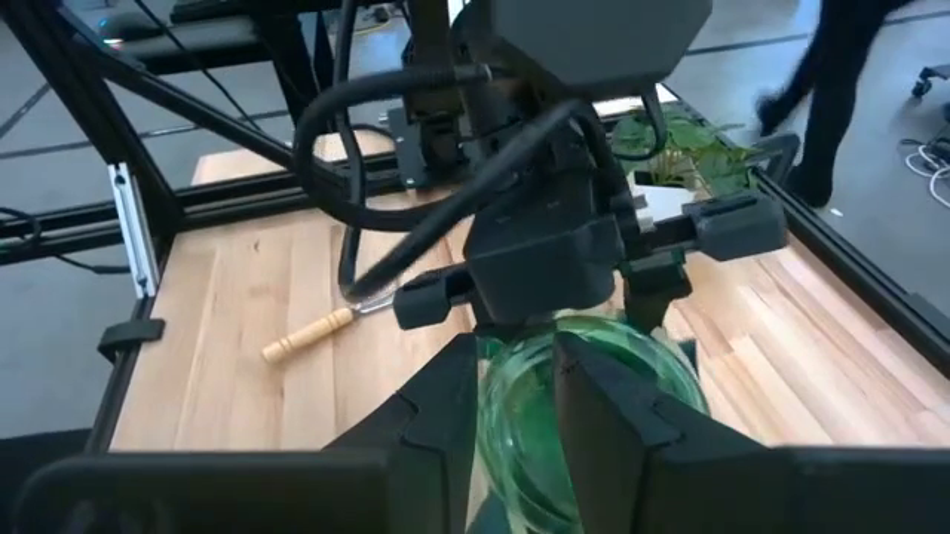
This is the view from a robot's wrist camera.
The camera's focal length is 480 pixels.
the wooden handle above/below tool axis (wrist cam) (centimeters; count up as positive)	-17.8
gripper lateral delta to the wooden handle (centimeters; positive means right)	-19.7
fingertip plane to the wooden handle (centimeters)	30.1
